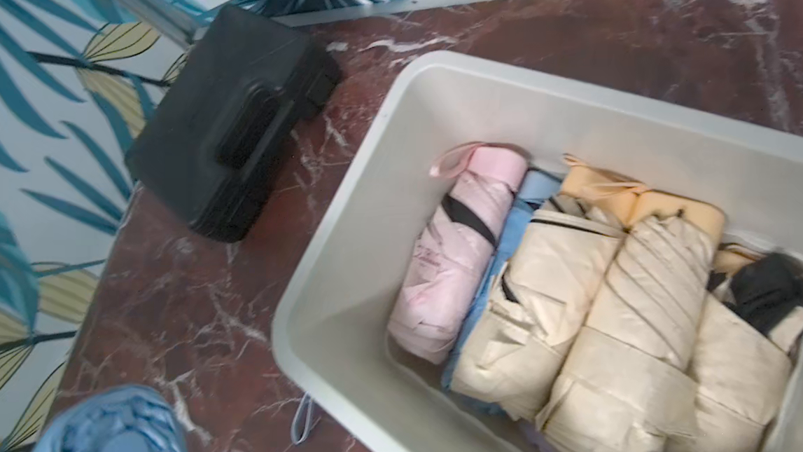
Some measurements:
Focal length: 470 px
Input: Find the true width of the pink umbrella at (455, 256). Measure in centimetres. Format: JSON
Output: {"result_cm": 5.8}
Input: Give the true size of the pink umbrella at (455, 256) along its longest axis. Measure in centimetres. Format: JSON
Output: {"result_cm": 15.6}
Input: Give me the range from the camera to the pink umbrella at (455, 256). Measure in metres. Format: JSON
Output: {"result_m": 0.340}
